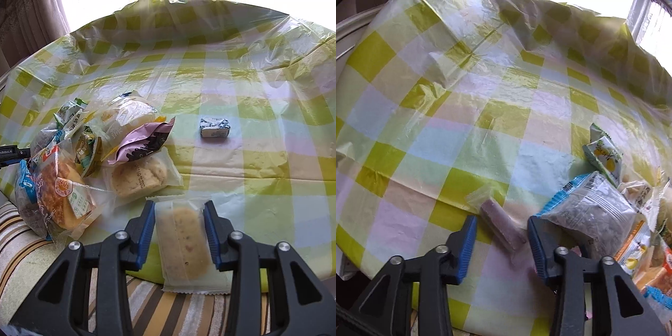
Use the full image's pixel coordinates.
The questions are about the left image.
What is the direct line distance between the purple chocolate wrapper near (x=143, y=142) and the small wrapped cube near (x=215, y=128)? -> 0.083 m
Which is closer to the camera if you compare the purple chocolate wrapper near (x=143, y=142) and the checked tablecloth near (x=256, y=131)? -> The purple chocolate wrapper
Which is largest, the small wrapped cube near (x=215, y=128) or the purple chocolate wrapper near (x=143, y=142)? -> The purple chocolate wrapper
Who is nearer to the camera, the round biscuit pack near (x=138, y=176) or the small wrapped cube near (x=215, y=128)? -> The round biscuit pack
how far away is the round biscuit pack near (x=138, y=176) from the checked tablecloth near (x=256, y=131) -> 0.154 m
